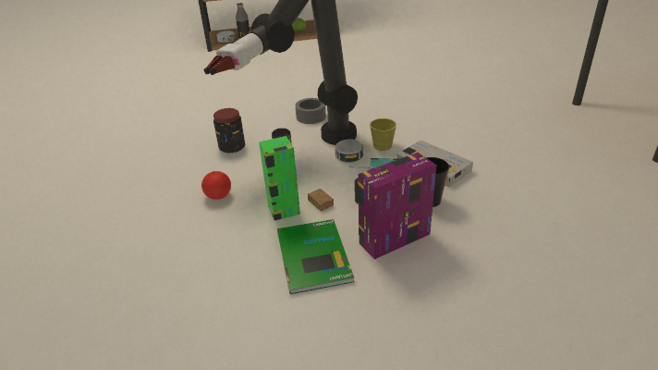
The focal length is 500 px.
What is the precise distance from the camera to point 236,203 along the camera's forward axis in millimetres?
1339

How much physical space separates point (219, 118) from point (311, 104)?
380 millimetres

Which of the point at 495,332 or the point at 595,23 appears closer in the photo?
the point at 495,332

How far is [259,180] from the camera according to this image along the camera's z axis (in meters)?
1.424

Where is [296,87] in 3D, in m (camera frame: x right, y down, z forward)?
(-0.129, -0.380, 1.945)

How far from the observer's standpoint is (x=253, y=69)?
6.933ft

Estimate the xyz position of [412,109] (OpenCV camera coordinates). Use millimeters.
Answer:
(291, -263, 1746)

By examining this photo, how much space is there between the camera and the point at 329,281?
1.072 metres

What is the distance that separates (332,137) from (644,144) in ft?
3.063

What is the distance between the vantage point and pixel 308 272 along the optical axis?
1098 millimetres

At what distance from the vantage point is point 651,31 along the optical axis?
227.4 centimetres

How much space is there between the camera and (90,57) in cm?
232.5

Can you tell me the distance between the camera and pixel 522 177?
1.381 metres

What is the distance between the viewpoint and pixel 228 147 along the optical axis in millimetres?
1539

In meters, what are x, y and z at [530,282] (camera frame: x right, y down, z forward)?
(0.428, 0.207, 1.063)

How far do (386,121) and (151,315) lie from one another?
877 mm

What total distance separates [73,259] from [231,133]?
1.839ft

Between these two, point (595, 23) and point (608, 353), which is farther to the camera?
point (595, 23)

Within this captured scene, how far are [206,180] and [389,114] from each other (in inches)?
27.89

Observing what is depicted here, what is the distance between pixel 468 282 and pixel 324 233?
34.7cm
